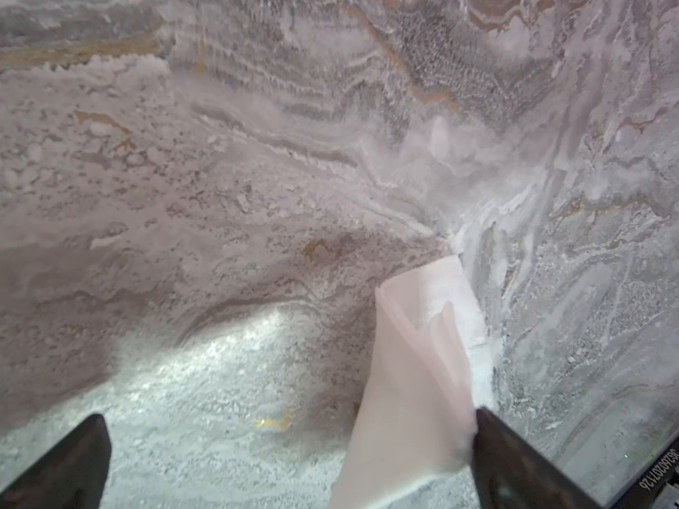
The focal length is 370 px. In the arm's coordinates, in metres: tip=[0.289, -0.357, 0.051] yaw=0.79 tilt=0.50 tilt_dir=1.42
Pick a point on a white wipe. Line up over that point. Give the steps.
White wipe: pixel (433, 434)
Going straight down, the gripper lands at: (247, 357)
Offset right in the picture ~ 0.031 m
Offset up in the picture ~ 0.001 m
Picture right, in the arm's axes = (cos(yaw), sin(yaw)) = (cos(0.79), sin(0.79)) = (0.704, 0.710)
Picture up, in the arm's axes = (-sin(yaw), cos(yaw)) = (-0.710, 0.704)
Move = offset right * picture right + offset up * picture up = 0.031 * (0.704, 0.710) + 0.001 * (-0.710, 0.704) = (0.021, 0.023) m
Goal = tip + move = (0.289, -0.357) + (0.021, 0.023) = (0.310, -0.334) m
Length of the move = sqrt(0.021**2 + 0.023**2) = 0.031 m
Already lined up (within 0.02 m)? 0.031 >= 0.02, so no
